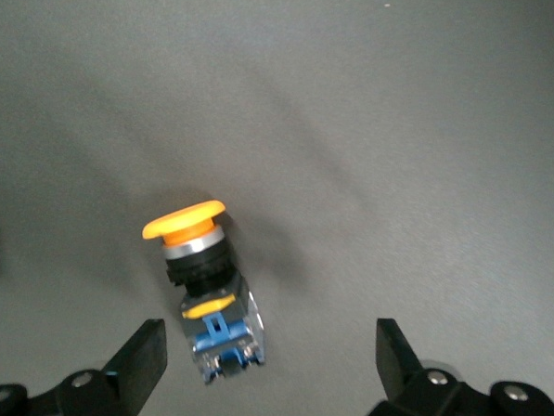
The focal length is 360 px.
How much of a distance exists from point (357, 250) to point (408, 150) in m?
0.06

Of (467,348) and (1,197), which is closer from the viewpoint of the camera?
(1,197)

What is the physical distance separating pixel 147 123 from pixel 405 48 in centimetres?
13.9

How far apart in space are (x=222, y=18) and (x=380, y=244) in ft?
0.47

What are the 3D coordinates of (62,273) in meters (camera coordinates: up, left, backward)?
(-0.034, 0.112, -0.189)

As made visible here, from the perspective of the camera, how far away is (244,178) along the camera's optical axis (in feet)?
0.62

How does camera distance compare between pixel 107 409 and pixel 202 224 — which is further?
pixel 202 224

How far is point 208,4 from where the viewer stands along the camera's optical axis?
6.94 inches

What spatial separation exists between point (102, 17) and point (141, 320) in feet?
0.51

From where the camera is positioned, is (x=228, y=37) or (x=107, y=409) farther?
(x=228, y=37)

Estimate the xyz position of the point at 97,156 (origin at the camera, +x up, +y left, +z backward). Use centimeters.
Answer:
(2.6, 9.0, -18.3)

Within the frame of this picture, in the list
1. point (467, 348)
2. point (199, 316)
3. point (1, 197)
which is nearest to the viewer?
point (199, 316)

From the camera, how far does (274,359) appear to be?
203 mm

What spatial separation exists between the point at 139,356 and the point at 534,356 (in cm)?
22.5

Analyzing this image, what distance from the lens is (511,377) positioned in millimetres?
213

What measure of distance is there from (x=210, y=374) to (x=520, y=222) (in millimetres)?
188

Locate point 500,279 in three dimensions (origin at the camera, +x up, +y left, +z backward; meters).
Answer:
(-0.042, -0.130, -0.204)

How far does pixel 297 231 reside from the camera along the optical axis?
0.636 feet

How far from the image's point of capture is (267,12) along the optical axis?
0.586 feet

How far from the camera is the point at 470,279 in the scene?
0.667 feet

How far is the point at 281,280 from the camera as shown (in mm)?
197

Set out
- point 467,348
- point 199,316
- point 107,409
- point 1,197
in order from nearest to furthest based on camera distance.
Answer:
point 107,409, point 199,316, point 1,197, point 467,348

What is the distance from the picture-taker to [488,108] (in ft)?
0.63
